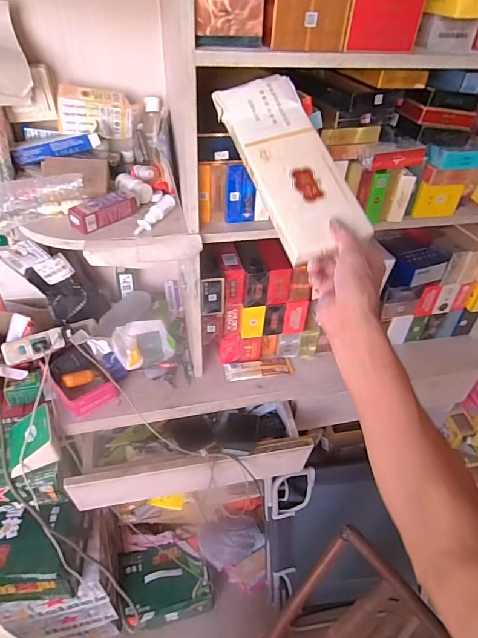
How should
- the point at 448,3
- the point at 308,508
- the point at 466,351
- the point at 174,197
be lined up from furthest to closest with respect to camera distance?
the point at 308,508, the point at 466,351, the point at 174,197, the point at 448,3

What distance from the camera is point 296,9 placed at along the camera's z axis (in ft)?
1.73

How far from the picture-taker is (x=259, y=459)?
33.64 inches

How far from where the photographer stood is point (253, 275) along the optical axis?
79.9 cm

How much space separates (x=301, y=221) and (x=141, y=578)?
4.192ft

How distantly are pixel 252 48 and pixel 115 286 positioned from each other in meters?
0.64

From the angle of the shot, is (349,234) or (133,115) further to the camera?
(133,115)

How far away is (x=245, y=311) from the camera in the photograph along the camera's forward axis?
2.852ft

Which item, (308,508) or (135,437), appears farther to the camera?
(308,508)

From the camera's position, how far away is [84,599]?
3.471 feet

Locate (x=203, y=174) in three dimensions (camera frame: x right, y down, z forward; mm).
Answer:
(-59, -240, 678)

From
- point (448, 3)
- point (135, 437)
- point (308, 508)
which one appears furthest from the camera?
point (308, 508)

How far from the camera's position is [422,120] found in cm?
67.2

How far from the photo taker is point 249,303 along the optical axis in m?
0.85

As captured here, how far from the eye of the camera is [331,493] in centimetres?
117.2

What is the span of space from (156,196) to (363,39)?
423mm

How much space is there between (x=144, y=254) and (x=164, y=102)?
374 mm

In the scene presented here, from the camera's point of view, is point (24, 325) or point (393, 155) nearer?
point (393, 155)

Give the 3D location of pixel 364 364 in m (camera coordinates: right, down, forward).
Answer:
(0.139, 0.050, 0.449)

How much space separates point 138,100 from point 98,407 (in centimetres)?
61.9

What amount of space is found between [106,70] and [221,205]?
0.36 metres

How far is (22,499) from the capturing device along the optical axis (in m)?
0.81

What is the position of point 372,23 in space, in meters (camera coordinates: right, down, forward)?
(0.182, -0.402, 0.555)
